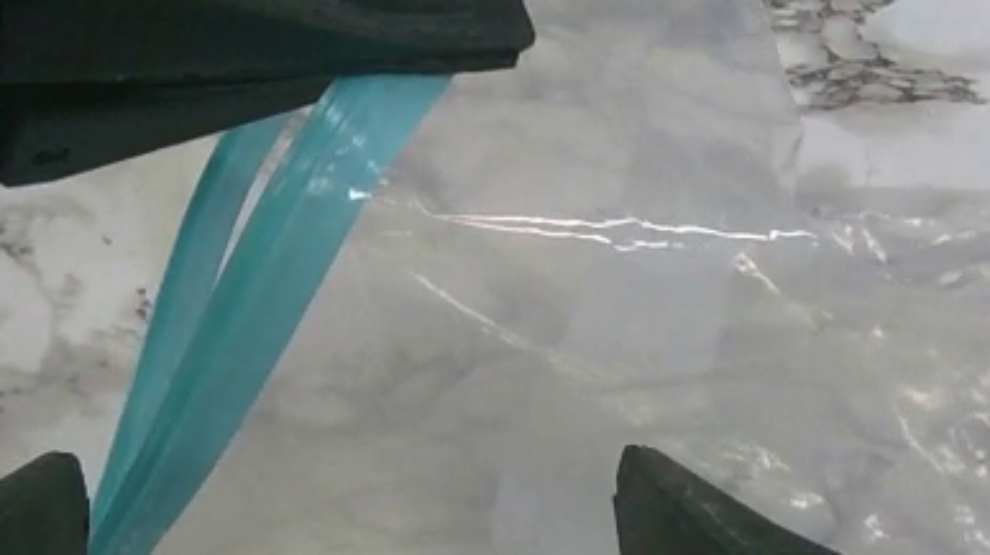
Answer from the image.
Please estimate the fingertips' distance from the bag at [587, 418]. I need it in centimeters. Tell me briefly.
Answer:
Close to 22.8 centimeters.
